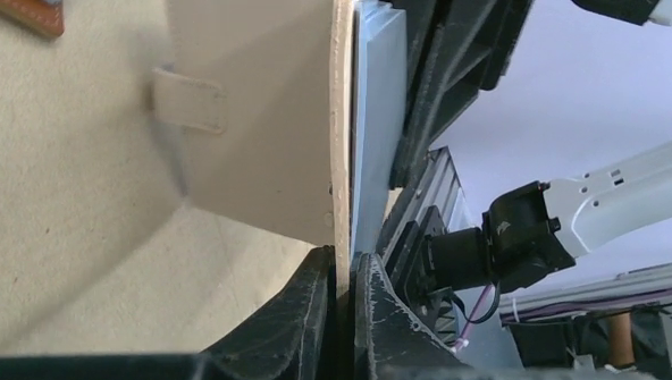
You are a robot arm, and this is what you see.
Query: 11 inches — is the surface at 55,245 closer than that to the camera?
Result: yes
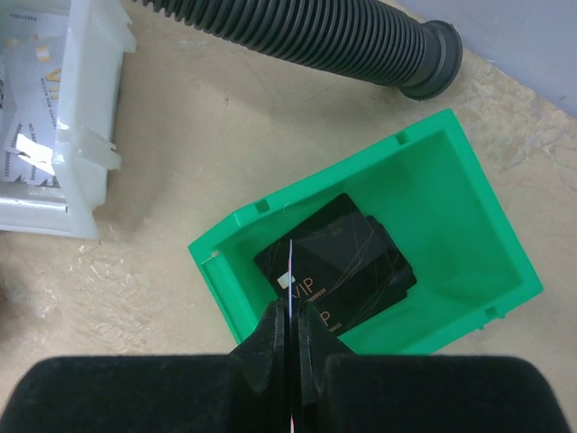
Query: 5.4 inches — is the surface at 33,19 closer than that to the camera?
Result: no
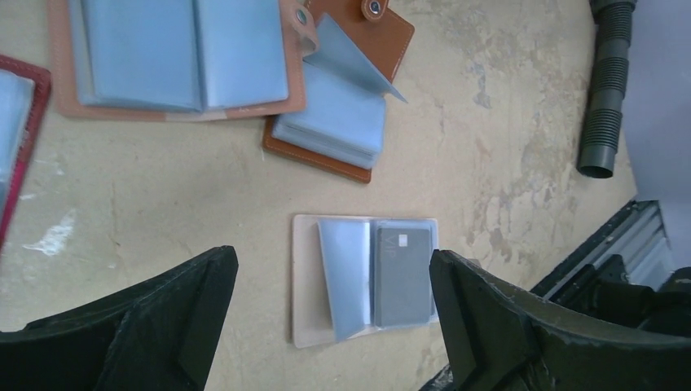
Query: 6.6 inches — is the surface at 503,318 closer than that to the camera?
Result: yes
